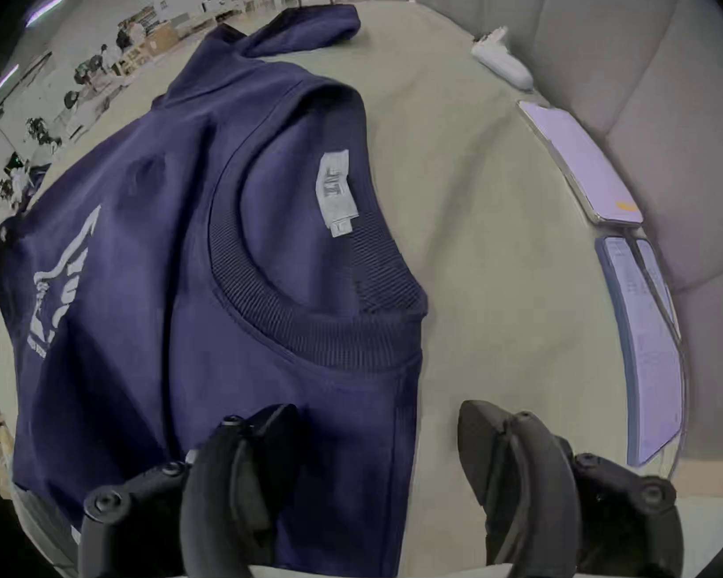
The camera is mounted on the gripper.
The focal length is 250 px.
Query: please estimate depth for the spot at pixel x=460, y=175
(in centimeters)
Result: Looks like 13.1 centimeters.
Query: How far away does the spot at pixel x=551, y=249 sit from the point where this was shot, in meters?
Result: Somewhere near 0.114 meters.
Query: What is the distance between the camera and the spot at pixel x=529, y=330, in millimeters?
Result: Roughly 101 millimeters.
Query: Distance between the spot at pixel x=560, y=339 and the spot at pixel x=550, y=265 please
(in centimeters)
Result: The distance is about 4.1 centimeters.
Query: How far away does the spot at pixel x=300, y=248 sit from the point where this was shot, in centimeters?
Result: Approximately 11.6 centimeters.
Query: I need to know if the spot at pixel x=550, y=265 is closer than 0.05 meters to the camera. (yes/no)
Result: No.
